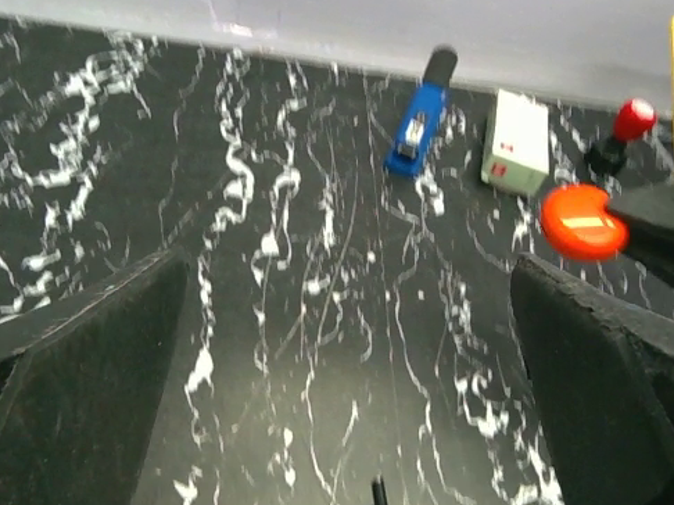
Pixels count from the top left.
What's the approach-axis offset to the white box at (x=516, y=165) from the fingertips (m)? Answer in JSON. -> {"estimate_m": 0.260}
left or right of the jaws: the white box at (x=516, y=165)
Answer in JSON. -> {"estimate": "right"}
